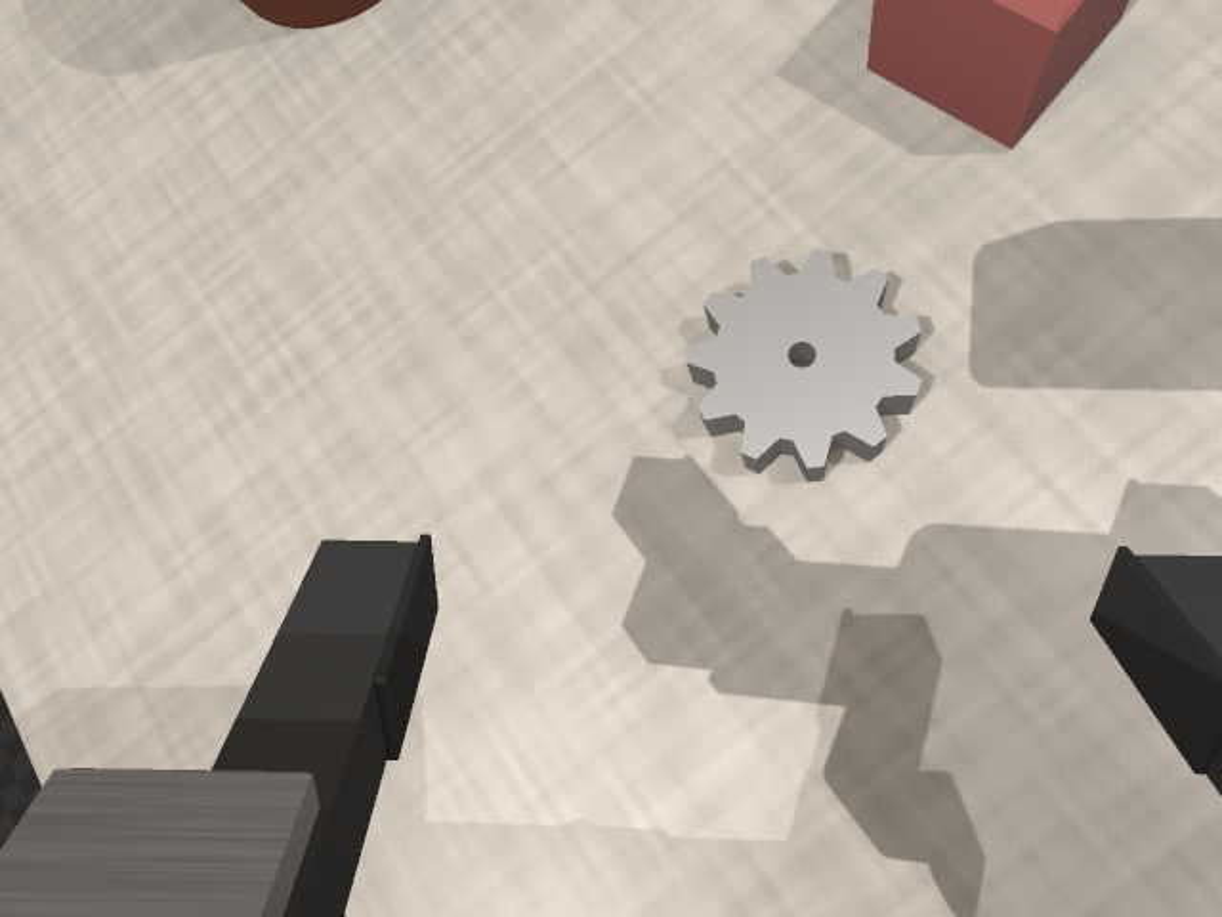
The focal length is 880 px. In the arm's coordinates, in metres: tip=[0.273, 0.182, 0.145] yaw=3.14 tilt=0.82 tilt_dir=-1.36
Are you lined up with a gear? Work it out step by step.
Gear: at (804, 335)
Where the gripper would land if lowered vertically: (781, 613)
Gap right in the image ≈ 0.007 m
Gap up in the image ≈ 0.054 m
Image right, in the arm's axes = (cos(yaw), sin(yaw)) = (cos(3.14), sin(3.14)) = (-1.000, 0.002)
Image up, in the arm's axes = (-sin(yaw), cos(yaw)) = (-0.002, -1.000)
Move = gap right × image right + gap up × image up = 0.007 × (-1.000, 0.002) + 0.054 × (-0.002, -1.000) = (-0.007, -0.054) m
New position = tip + move = (0.273, 0.182) + (-0.007, -0.054) = (0.266, 0.128) m
Length of the move = √((-0.007)² + (-0.054)²) = 0.054 m
Lined up (within 0.02 m)? 0.054 ≥ 0.02, so no
